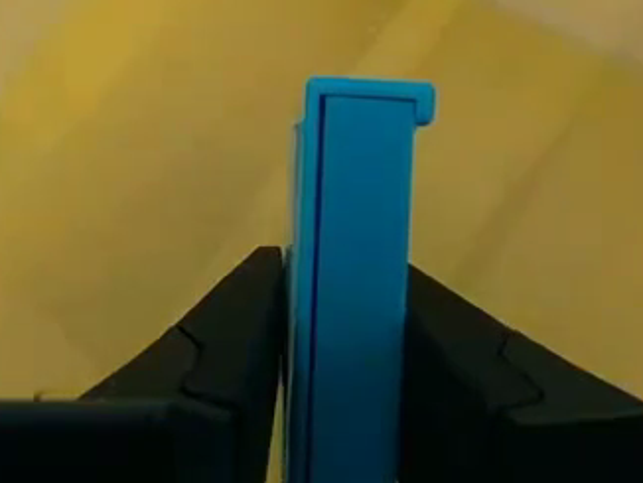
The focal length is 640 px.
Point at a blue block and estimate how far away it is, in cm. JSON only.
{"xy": [365, 115], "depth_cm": 8.2}
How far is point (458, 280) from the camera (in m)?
0.131
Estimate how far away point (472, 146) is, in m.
0.140
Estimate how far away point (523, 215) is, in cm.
13.4
